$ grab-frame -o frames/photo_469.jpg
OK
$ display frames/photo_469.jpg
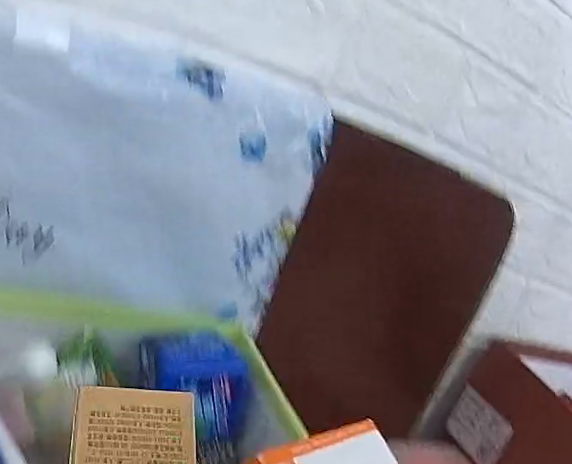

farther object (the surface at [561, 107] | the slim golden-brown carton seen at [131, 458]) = The surface at [561, 107]
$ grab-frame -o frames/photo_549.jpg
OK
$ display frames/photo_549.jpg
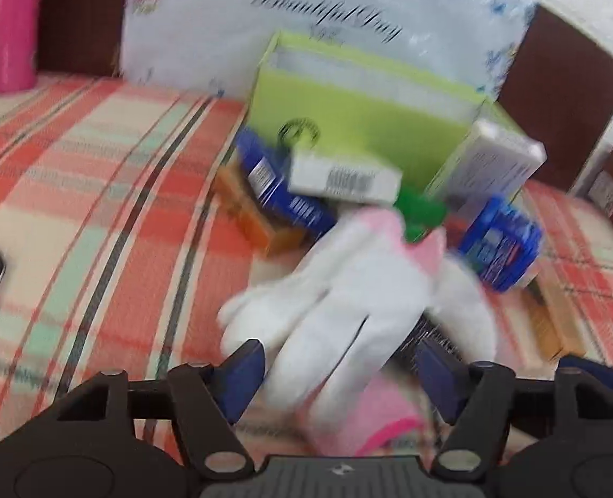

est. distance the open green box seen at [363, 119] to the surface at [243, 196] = 12.3 centimeters
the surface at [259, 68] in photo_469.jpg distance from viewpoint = 39.1 centimeters
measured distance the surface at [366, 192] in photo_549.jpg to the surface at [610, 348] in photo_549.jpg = 29.5 centimeters
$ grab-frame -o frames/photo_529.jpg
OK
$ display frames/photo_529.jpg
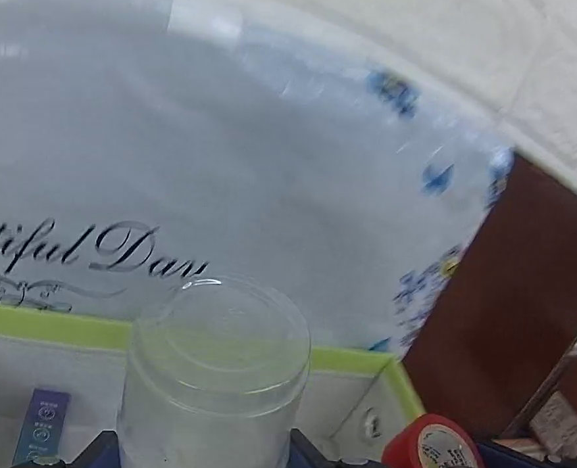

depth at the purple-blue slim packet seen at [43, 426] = 21.2 centimeters
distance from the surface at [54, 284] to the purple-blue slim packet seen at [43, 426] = 7.5 centimeters
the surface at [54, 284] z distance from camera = 21.0 centimeters
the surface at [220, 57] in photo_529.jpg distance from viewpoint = 18.7 centimeters
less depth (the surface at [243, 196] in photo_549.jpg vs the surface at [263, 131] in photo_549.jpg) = The surface at [243, 196] in photo_549.jpg
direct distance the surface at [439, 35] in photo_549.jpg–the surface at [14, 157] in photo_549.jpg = 46.7 centimeters
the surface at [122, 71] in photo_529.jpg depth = 17.7 centimeters
